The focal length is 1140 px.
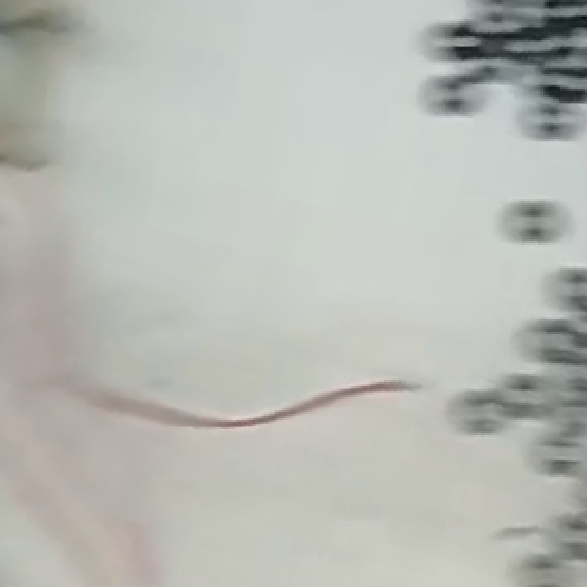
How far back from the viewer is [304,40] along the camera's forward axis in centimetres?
29.7

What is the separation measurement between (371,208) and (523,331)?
0.049 meters

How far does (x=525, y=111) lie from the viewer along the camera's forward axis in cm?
28.8

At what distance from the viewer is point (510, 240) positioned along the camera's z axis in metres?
0.278

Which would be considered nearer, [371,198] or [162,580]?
[162,580]

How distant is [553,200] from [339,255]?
55 millimetres

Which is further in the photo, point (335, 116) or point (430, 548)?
point (335, 116)

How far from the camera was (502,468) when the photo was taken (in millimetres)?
261

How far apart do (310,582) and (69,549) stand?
0.056 meters

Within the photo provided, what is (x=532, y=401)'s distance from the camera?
0.873 ft

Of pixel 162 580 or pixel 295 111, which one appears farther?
pixel 295 111

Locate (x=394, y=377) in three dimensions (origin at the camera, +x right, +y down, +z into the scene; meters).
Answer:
(0.024, 0.020, 0.269)

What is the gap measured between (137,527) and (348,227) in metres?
0.088

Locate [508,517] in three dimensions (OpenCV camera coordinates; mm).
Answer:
(49, 52, 257)

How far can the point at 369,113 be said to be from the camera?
29.1 centimetres

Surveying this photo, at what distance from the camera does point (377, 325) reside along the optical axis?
273 mm

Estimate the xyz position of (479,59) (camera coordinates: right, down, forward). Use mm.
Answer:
(48, -60, 294)

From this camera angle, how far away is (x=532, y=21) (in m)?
0.295

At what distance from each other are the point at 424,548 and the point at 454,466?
21 millimetres

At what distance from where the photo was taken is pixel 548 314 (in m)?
0.271

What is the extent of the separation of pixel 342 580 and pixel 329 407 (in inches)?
1.60
